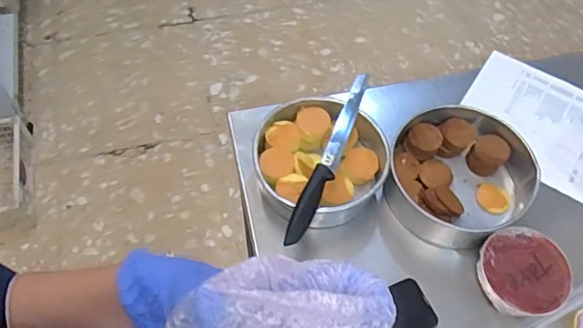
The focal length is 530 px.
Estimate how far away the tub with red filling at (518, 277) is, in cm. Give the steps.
Edge pixels: (476, 269), (572, 270)
Real size ≈ 12.9 cm
Size in pixels = sqrt((572 - 476)^2 + (270 - 269)^2) = 96 px
Distance from the camera = focal length * real size / size in pixels = 530 * 12.9 / 96 = 71.2 cm
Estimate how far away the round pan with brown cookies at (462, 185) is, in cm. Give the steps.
Edge pixels: (384, 182), (540, 182)
Real size ≈ 23.0 cm
Size in pixels = 540 - 384 = 156 px
Distance from the camera = focal length * real size / size in pixels = 530 * 23.0 / 156 = 78.1 cm
